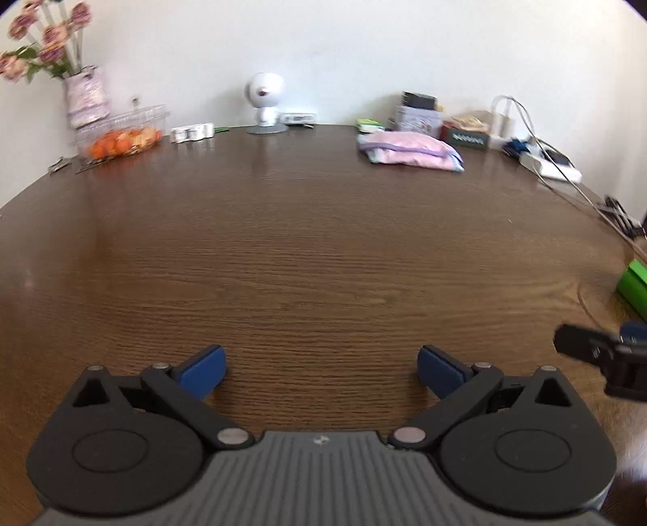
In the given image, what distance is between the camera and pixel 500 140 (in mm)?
573

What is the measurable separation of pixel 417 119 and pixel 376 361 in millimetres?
585

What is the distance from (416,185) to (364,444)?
13.96 inches

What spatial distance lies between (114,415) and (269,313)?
0.135m

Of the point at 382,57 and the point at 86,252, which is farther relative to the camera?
the point at 382,57

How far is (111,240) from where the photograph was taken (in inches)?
10.23

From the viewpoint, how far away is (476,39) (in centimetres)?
48.7

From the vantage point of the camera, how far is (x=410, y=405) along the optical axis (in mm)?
139

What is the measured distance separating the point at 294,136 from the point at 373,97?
23.0 centimetres

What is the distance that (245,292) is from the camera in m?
0.205

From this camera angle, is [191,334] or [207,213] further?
[207,213]

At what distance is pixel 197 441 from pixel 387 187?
1.128 feet

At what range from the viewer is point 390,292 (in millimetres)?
206

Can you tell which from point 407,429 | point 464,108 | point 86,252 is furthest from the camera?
point 464,108

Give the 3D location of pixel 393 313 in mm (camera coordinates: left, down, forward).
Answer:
(-45, 26, 191)

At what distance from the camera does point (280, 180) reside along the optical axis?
36.4 cm

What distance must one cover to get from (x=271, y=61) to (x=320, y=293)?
2.066 feet

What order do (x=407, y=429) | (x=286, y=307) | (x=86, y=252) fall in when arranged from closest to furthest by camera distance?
1. (x=407, y=429)
2. (x=286, y=307)
3. (x=86, y=252)

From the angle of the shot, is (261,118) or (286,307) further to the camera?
(261,118)

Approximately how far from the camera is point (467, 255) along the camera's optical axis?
0.800 feet

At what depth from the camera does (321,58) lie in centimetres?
56.2

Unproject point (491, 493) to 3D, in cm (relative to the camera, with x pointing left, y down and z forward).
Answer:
(-3.0, 4.0, 3.7)

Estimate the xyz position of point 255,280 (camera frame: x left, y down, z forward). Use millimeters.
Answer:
(49, 6, 214)
